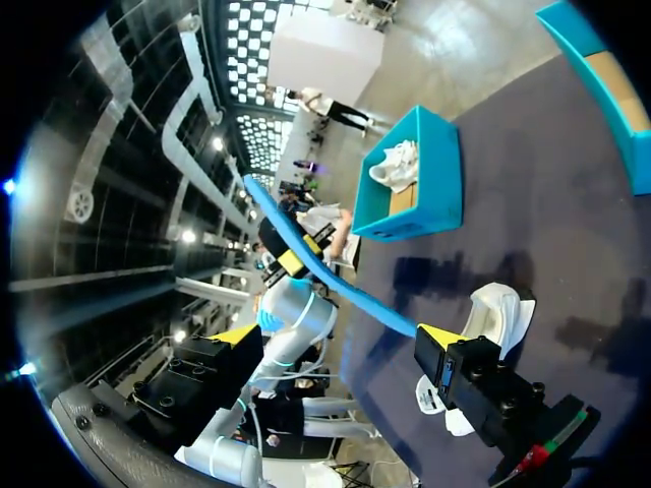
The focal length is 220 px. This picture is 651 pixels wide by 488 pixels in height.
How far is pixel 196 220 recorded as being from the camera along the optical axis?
585.5 centimetres

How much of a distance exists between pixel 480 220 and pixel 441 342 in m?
0.401

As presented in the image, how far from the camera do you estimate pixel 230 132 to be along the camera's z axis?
619.9 cm

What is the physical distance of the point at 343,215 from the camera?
5.827 ft

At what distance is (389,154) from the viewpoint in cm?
60.4

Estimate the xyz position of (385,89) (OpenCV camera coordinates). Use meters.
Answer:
(0.877, -3.119, 3.255)

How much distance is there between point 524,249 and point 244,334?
40.7 cm

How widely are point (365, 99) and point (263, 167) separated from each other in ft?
14.901

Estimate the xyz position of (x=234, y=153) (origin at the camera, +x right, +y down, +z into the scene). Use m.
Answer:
(-3.959, -3.640, 6.751)

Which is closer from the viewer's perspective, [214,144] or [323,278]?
[323,278]

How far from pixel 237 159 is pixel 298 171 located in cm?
250.6

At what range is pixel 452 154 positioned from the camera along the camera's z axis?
44.3 centimetres

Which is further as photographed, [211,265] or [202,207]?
[211,265]

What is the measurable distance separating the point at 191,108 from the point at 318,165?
471.9 centimetres

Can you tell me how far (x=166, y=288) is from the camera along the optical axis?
4631 millimetres

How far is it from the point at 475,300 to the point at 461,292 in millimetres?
160

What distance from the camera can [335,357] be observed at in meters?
3.186

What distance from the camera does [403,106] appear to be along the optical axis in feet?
8.141

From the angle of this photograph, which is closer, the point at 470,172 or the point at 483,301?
the point at 483,301

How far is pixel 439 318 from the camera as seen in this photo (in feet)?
1.448

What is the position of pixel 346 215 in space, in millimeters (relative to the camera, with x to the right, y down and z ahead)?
(53, -287, 1748)

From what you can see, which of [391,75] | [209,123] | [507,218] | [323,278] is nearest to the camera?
[323,278]

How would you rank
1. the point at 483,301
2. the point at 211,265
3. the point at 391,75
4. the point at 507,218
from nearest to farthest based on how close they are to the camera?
the point at 483,301
the point at 507,218
the point at 391,75
the point at 211,265
